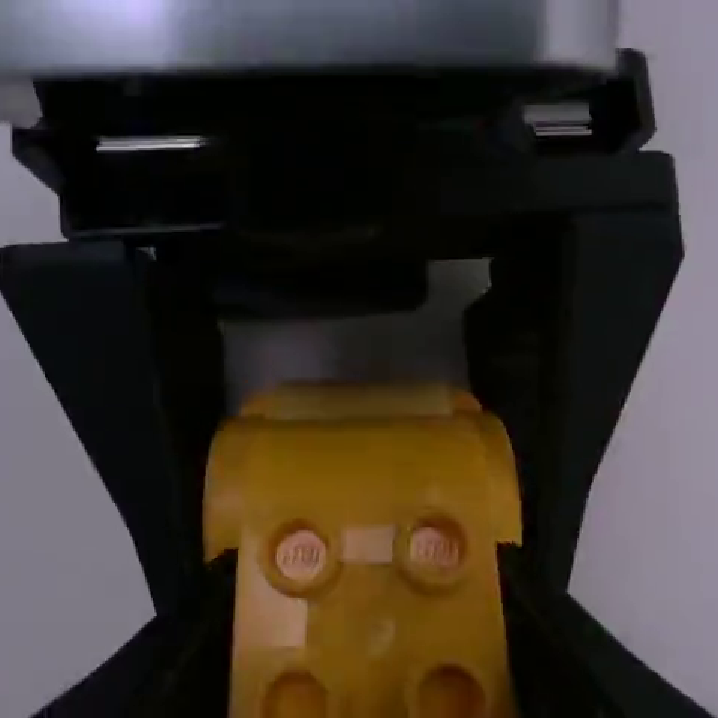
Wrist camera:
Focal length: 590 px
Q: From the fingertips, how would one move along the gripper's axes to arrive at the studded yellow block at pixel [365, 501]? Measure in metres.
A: 0.001 to the left, 0.023 up, 0.009 back
